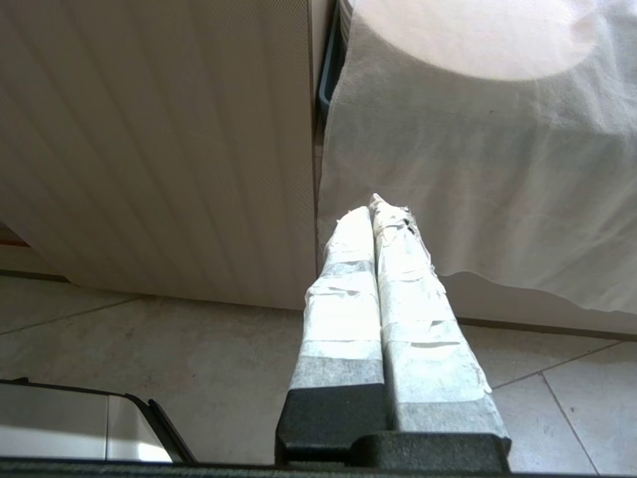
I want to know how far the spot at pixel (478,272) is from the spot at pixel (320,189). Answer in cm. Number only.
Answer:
23.3
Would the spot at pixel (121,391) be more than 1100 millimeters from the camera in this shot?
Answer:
no
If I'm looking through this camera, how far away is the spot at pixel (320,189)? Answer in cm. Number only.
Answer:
42.8
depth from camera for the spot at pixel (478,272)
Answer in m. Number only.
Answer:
0.517
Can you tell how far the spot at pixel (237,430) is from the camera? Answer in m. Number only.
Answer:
0.633
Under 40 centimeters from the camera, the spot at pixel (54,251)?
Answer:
no
